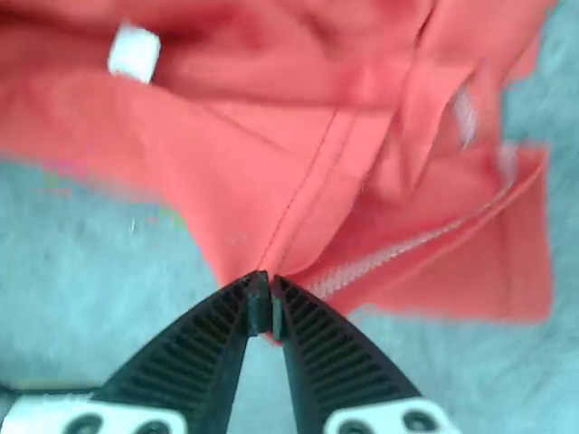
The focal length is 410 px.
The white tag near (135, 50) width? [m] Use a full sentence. Measured across, the white tag near (135, 50) comes to 0.018 m.
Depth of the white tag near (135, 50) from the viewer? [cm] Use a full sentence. From where the picture was taken, the white tag near (135, 50) is about 15.4 cm away.
